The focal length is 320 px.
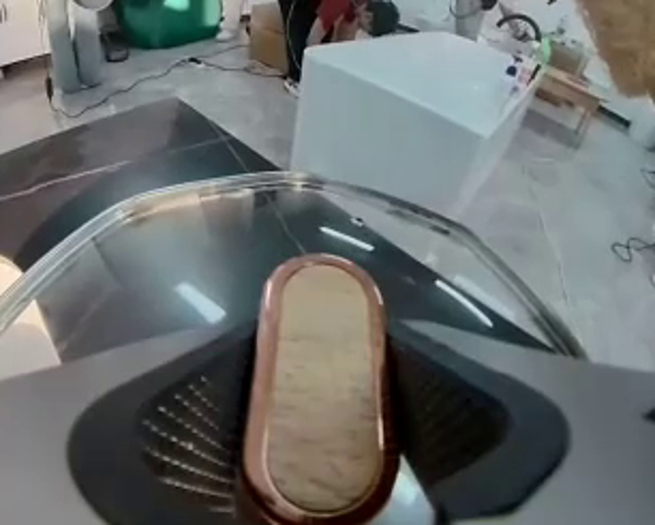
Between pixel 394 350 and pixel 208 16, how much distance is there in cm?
325.0

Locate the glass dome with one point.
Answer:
(131, 283)

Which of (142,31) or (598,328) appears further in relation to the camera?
(142,31)

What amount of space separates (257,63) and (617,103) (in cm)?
424.0

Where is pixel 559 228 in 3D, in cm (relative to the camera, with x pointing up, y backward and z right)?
(12.2, -161.9, 131.1)

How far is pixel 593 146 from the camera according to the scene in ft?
7.81

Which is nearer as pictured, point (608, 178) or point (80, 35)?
point (80, 35)

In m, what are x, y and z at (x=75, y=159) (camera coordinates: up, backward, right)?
(0.072, -0.216, -0.210)

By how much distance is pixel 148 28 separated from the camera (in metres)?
1.94

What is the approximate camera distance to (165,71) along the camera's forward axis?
6.198 feet

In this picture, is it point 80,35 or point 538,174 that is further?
point 538,174

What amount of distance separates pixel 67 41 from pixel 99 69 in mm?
309

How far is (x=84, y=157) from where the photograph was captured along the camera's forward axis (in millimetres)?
219

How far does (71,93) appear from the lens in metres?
1.54

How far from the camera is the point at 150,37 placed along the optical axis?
201.0 cm

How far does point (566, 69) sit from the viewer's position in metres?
2.52

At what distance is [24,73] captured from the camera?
5.195 feet

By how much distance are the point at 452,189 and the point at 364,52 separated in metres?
0.67
